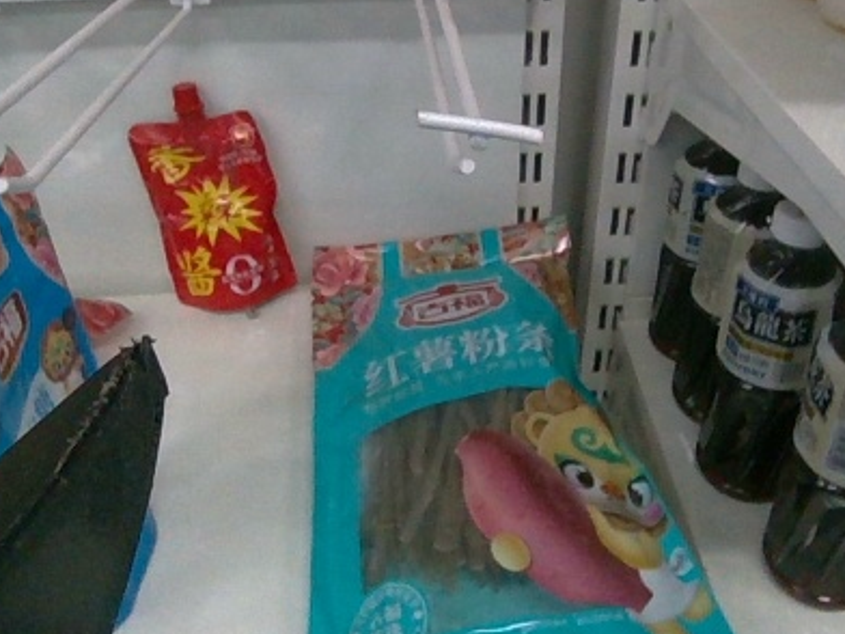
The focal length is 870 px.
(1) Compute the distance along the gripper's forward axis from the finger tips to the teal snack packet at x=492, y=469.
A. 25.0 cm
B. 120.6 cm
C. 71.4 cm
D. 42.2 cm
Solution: A. 25.0 cm
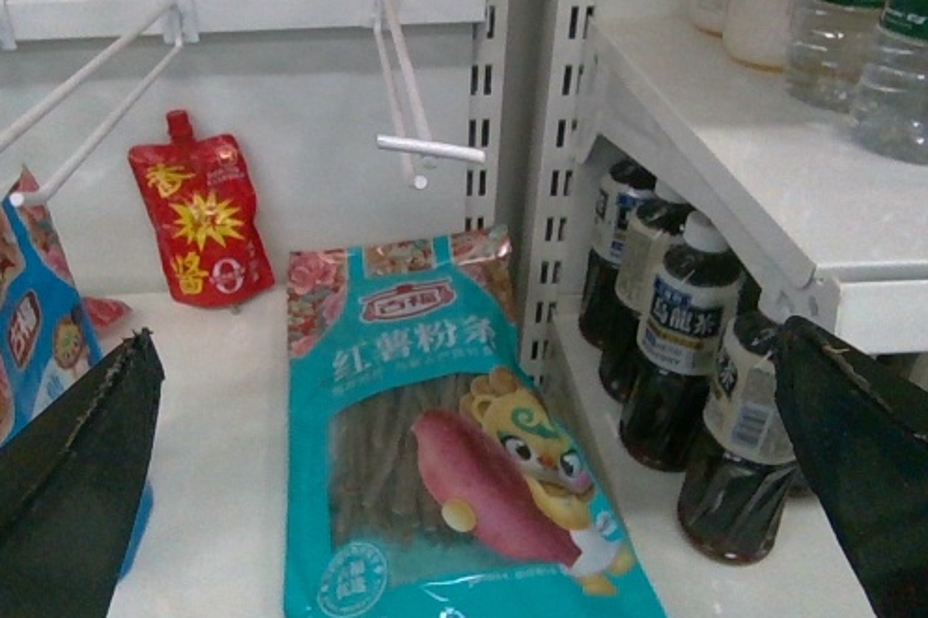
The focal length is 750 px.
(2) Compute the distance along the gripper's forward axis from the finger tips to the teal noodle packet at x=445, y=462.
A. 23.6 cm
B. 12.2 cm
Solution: A. 23.6 cm
